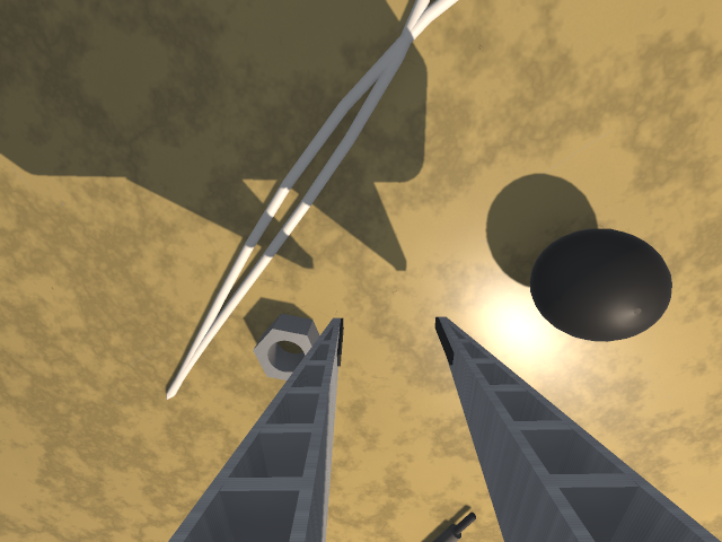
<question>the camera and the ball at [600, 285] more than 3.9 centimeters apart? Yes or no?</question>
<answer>Yes</answer>
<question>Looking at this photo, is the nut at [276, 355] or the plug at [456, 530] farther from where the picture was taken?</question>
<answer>plug</answer>
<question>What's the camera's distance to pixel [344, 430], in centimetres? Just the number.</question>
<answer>16.8</answer>
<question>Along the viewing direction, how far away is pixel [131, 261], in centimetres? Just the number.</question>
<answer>13.7</answer>
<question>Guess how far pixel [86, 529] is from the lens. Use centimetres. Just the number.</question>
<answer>21.0</answer>
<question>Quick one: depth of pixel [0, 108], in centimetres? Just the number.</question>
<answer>11.6</answer>
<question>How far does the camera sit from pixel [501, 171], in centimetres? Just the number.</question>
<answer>11.7</answer>
